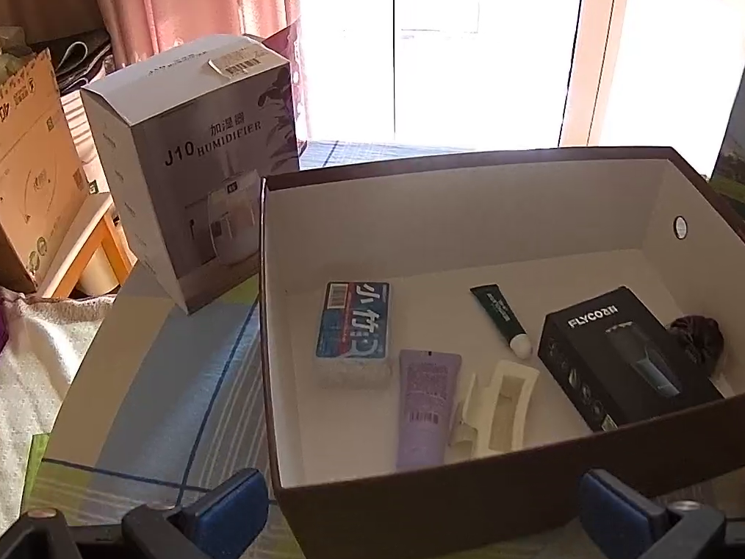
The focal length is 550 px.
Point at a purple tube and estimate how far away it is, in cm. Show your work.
Pixel: (425, 405)
Edge pixels: (398, 409), (455, 411)
Span in the image = √((455 − 398)² + (411 − 409)²) = 57 px
Actual span ≈ 3.8 cm
Depth = focal length × actual span / span in the image = 550 × 3.8 / 57 = 36.7 cm
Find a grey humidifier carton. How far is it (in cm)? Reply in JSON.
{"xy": [193, 162], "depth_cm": 35.5}
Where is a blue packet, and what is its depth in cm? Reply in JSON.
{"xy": [355, 321], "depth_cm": 39.4}
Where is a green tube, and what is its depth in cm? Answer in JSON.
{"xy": [498, 313], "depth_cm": 43.6}
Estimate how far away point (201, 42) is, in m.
0.383
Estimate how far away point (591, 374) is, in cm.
35.2
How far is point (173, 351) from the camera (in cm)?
41.0
